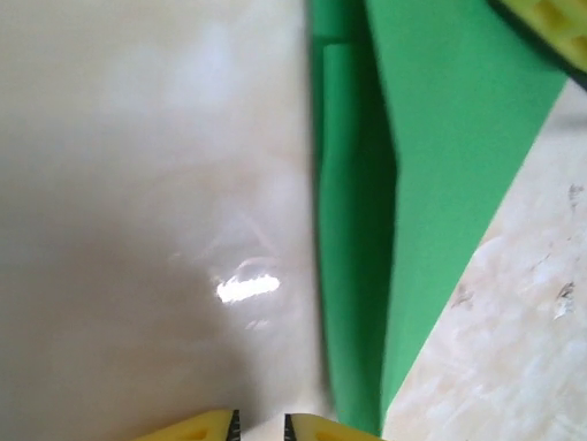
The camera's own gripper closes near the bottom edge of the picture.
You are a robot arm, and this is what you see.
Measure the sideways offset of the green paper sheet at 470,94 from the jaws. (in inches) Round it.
Right 2 inches
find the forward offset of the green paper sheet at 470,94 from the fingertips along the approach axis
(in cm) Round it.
Around 4 centimeters
